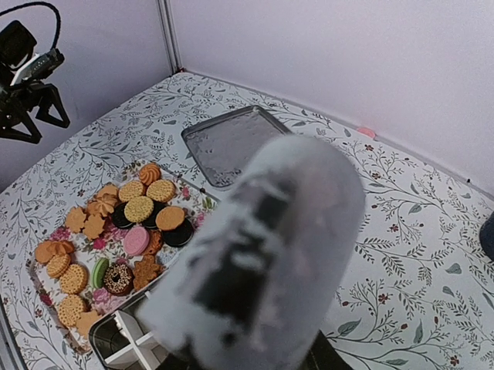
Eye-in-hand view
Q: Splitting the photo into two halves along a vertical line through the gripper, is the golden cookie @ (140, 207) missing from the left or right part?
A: Right.
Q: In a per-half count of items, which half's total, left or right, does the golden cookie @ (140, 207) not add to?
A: Right.
